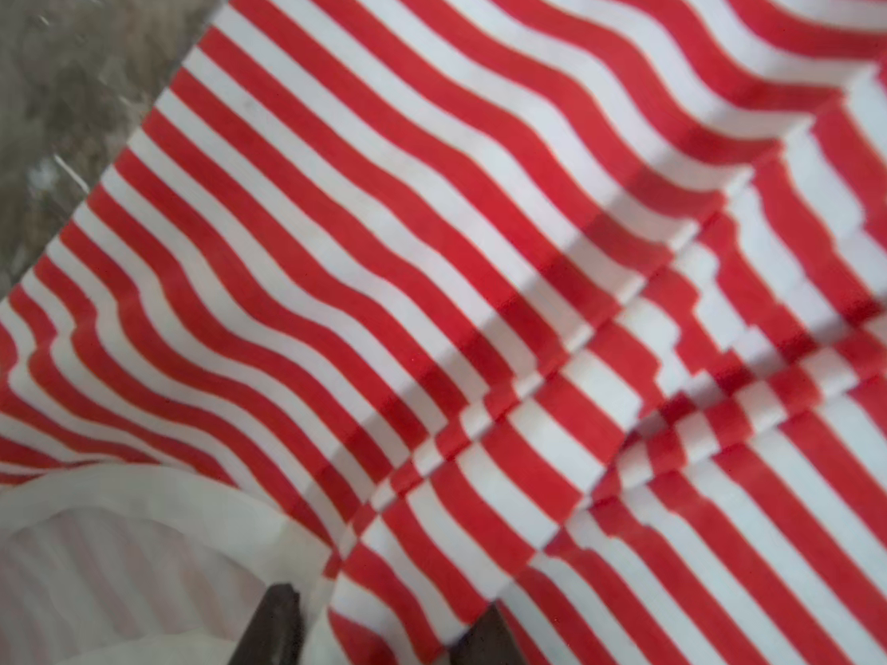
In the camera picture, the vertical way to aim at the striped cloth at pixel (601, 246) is up.
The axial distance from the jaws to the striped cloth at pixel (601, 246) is nineteen millimetres.
